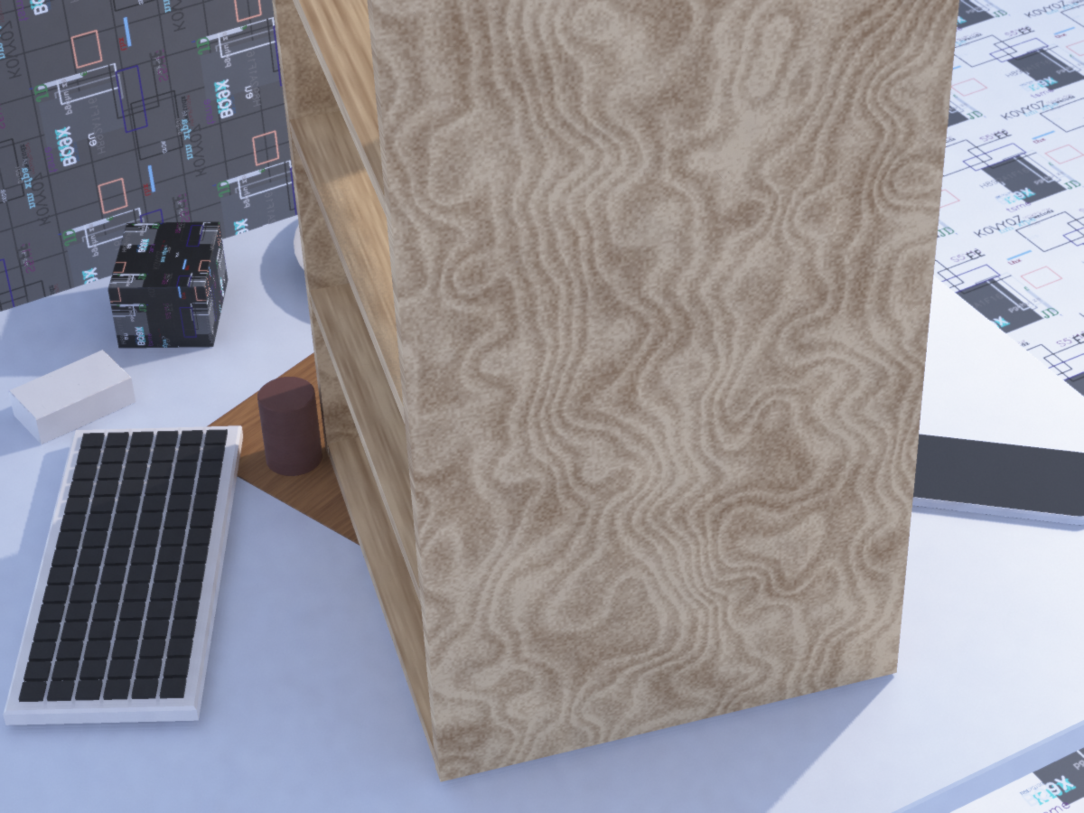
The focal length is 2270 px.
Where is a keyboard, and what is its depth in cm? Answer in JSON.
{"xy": [128, 579], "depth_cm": 161.4}
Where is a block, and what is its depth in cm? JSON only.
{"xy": [71, 397], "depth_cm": 177.0}
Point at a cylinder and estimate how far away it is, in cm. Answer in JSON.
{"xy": [290, 425], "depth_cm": 169.2}
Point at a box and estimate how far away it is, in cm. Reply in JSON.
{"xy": [168, 285], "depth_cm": 182.3}
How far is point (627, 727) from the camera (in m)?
1.498
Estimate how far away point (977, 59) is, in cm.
384.9
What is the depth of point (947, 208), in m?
3.500
